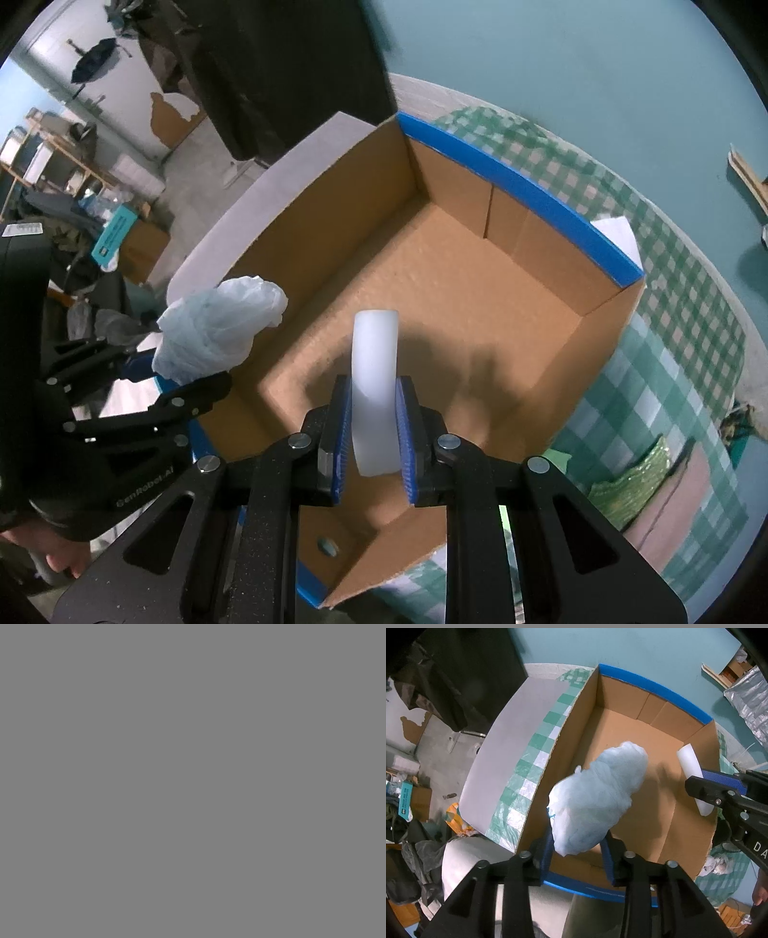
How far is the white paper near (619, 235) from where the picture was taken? 51.2 centimeters
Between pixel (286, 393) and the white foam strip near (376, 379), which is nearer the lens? The white foam strip near (376, 379)
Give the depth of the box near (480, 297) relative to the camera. 26.0 centimeters
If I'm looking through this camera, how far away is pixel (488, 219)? 24.2 centimeters
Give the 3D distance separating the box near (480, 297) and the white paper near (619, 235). 58.5 centimeters
